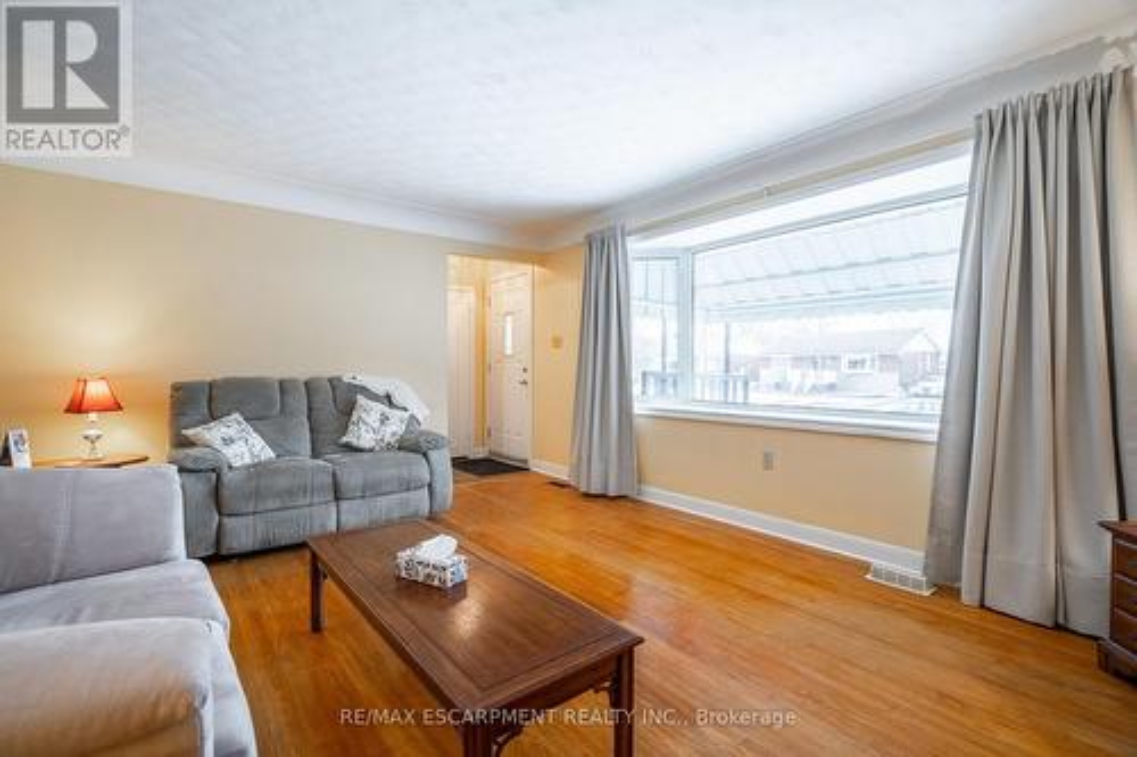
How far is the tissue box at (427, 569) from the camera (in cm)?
164.9
